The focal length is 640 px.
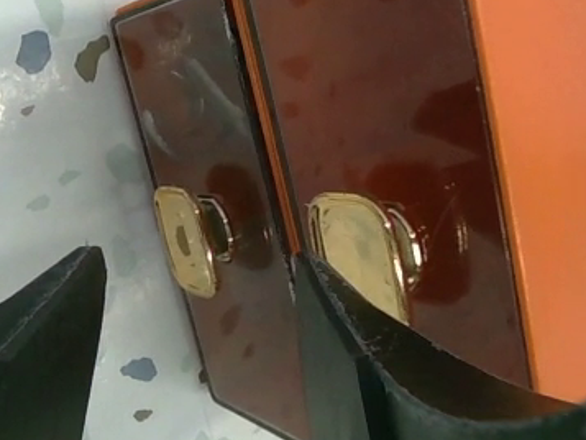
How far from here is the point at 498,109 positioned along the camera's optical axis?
13.6cm

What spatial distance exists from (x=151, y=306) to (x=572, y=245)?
0.15 metres

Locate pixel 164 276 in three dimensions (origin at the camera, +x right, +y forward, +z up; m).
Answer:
(-0.052, 0.256, -0.022)

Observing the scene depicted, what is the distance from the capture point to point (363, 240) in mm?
164

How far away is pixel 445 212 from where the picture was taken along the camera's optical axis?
152 mm

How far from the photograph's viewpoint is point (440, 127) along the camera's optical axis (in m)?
0.14

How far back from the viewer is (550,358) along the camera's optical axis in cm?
16.2

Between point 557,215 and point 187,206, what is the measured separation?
10.9 cm

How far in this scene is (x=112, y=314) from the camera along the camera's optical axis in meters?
0.24

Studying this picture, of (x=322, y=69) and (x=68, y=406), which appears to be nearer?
(x=68, y=406)

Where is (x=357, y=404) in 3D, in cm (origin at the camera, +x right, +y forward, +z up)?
(0.8, 8.3, -2.3)

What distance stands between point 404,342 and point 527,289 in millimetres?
64

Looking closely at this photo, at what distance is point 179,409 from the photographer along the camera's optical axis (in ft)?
0.87

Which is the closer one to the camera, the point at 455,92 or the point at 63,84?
the point at 455,92

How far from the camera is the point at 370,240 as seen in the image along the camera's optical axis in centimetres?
16.3

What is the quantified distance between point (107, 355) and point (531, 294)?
0.16 metres

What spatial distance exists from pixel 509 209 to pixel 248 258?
0.10m

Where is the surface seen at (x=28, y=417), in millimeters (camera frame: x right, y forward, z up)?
(-38, 90, -28)

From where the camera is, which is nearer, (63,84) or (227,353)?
(63,84)

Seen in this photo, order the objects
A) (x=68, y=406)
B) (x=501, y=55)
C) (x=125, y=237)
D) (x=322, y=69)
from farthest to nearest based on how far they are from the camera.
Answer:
1. (x=125, y=237)
2. (x=322, y=69)
3. (x=501, y=55)
4. (x=68, y=406)

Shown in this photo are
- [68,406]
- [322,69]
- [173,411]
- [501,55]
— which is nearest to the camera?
[68,406]

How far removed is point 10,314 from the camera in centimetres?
9.8

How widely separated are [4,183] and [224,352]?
0.10m
